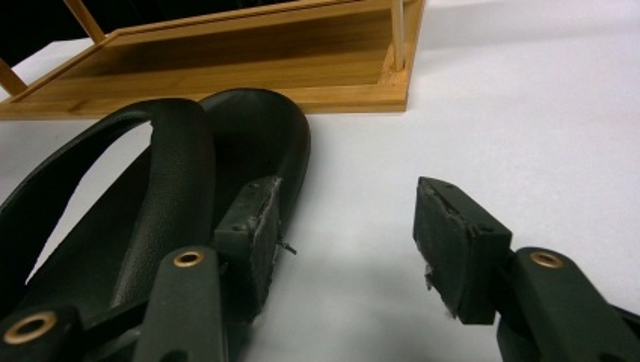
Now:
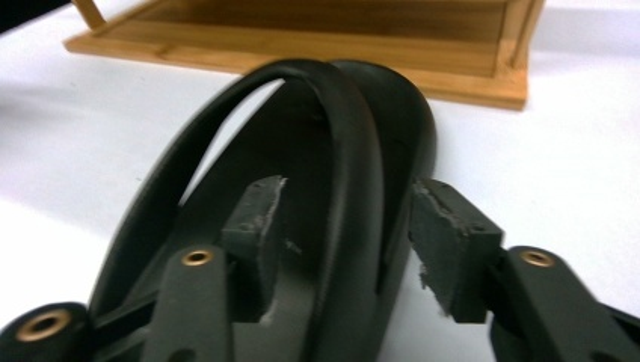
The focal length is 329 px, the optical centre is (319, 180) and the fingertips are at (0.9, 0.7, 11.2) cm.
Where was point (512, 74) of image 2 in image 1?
[394, 77]
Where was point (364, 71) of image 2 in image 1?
[249, 98]
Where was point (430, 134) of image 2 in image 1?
[301, 152]
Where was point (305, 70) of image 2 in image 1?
[151, 110]
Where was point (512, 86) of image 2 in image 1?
[393, 89]
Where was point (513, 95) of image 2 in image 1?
[394, 98]
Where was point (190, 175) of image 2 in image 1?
[50, 234]
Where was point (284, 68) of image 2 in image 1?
[130, 112]
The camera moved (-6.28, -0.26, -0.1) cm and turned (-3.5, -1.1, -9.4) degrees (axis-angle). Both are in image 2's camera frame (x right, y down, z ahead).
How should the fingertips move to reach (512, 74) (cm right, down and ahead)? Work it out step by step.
Match in image 1: (394, 77)
Lens distortion: small
Corrected for the turn = (394, 77) rotated by (3.5, 1.1, 9.4) degrees = (420, 69)
Shift in x = 420 - 512 = -92 px
Pixels from centre = 420 - 319 = 101 px
Depth = (focal length * move right - pixels from centre * move ahead) / shift = (329 * (-6.28) - 101 * (-0.1)) / (-92) = (-2066.12 - (-10.1)) / (-92) = -2056.02 / (-92) = 22.3 cm
Right of the camera ~ 13.2 cm
Down from the camera ~ -7.3 cm
From the fingertips = (right, down, depth) - fingertips = (13.2, -7.3, 22.3) - (0.9, 0.7, 11.2) = (12.3, -8.0, 11.1) cm
If I closed now, would that point be between the fingertips? no
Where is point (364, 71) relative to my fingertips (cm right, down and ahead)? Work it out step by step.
Match in image 1: (249, 98)
Lens distortion: small
Corrected for the turn = (249, 98) rotated by (3.5, 1.1, 9.4) degrees = (271, 67)
Shift in x = 271 - 364 = -93 px
Pixels from centre = 271 - 319 = -48 px
Depth = (focal length * move right - pixels from centre * move ahead) / shift = (329 * (-6.28) - (-48) * (-0.1)) / (-93) = (-2066.12 - 4.8) / (-93) = -2070.92 / (-93) = 22.3 cm
Right of the camera = (x - centre x) * depth / focal length = (364 - 319) * 22.3 / 329 = 3.1 cm
Down from the camera = (y - centre y) * depth / focal length = (71 - 180) * 22.3 / 329 = -7.4 cm
From the fingertips = (right, down, depth) - fingertips = (3.1, -7.4, 22.3) - (0.9, 0.7, 11.2) = (2.2, -8.1, 11.1) cm
If I closed now, would that point be between the fingertips? no
